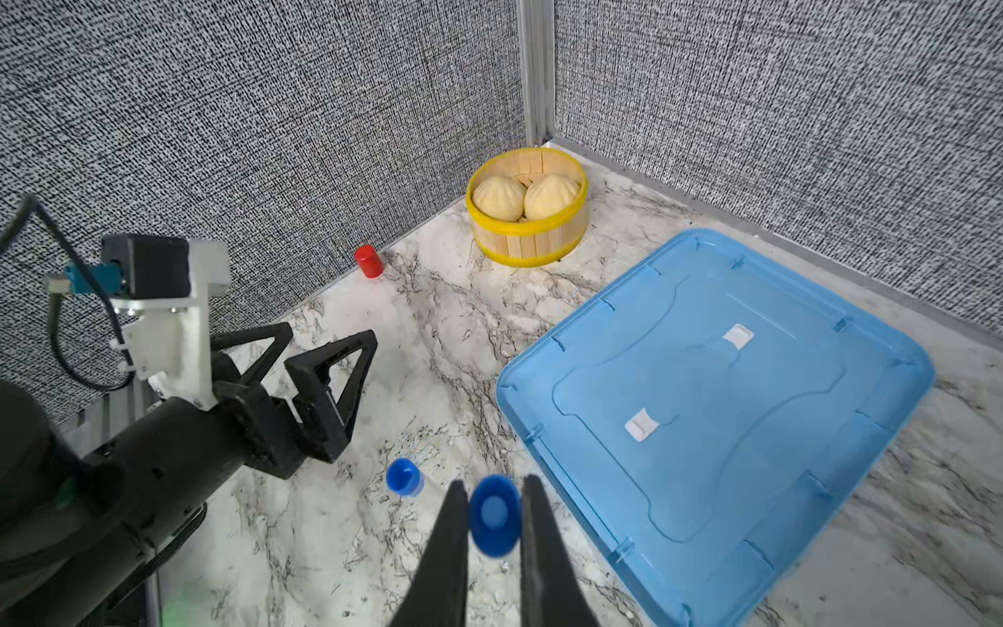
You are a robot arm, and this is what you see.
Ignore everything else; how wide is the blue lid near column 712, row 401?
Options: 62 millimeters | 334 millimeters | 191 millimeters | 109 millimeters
334 millimeters
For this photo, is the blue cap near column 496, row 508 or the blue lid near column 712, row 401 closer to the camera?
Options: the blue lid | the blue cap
the blue cap
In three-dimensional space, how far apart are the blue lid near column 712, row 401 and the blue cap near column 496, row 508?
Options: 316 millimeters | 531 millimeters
316 millimeters
